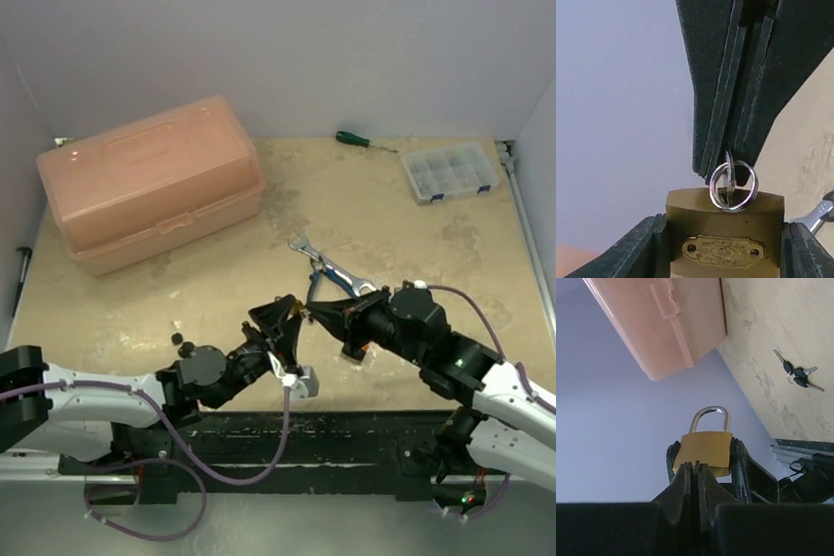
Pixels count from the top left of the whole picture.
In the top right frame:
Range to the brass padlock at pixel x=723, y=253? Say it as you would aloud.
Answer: fourteen centimetres
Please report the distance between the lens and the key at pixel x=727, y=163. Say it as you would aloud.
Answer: thirteen centimetres
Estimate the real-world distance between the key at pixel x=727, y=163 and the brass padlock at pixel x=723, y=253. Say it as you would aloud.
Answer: three centimetres
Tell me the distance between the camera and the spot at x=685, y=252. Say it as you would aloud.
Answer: fourteen centimetres
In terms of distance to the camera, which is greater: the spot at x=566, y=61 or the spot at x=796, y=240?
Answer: the spot at x=566, y=61
